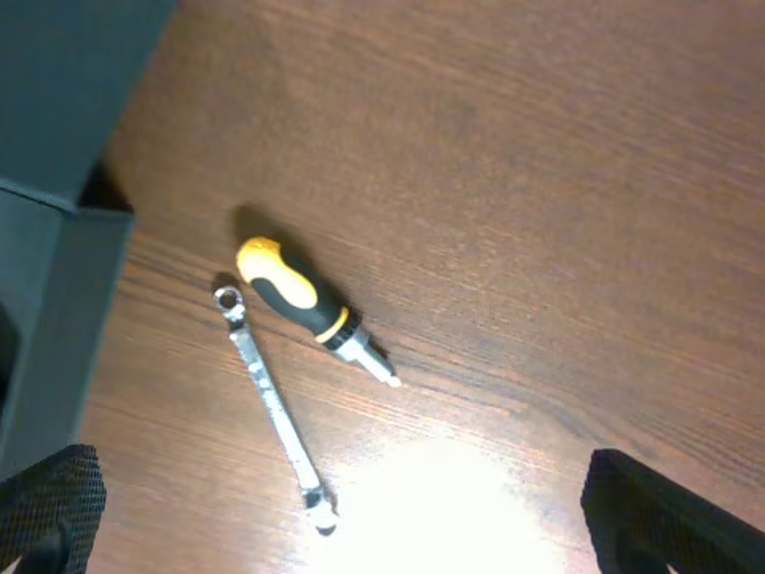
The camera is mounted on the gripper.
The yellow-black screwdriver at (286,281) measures 2.4 cm across.
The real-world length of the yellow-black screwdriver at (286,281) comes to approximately 11.6 cm.
